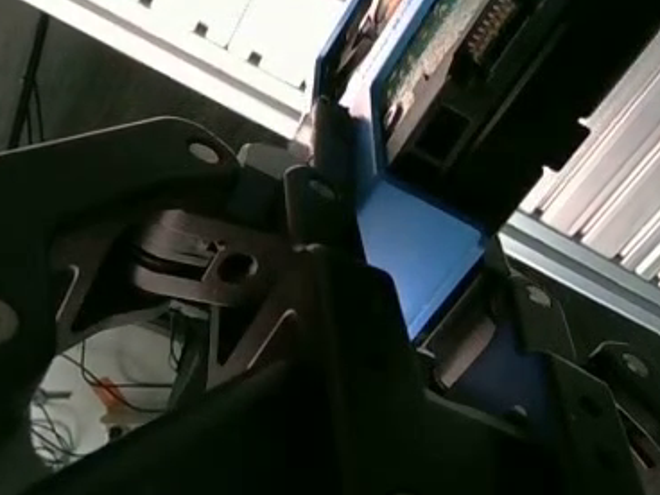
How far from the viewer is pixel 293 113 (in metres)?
0.496

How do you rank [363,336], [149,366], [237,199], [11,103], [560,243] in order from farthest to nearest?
[149,366] → [11,103] → [560,243] → [237,199] → [363,336]

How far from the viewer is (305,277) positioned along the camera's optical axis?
9.4 cm

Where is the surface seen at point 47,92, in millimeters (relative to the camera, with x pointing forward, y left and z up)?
(1288, 513, 282)

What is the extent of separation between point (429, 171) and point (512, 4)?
30 millimetres

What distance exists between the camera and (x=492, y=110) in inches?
4.56

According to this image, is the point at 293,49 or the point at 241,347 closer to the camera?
the point at 241,347

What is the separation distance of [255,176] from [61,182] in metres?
0.033

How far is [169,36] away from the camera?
0.470 metres

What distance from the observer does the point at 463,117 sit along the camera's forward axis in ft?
0.385

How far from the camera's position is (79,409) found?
157.4 centimetres

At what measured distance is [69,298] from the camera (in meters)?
0.095

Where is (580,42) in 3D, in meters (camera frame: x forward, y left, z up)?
(0.108, -0.039, 0.032)

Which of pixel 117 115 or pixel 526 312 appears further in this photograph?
pixel 117 115

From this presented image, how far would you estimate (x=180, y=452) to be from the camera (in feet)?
0.224

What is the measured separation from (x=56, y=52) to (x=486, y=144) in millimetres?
1278

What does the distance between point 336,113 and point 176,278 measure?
0.063 m

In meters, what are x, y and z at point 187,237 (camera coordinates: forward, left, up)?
(0.105, 0.021, 0.001)

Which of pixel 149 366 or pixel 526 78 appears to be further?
pixel 149 366

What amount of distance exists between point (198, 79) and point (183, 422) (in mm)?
438

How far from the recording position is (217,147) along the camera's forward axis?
112 millimetres

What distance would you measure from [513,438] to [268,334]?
0.035 meters

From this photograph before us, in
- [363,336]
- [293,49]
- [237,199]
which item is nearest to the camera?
[363,336]
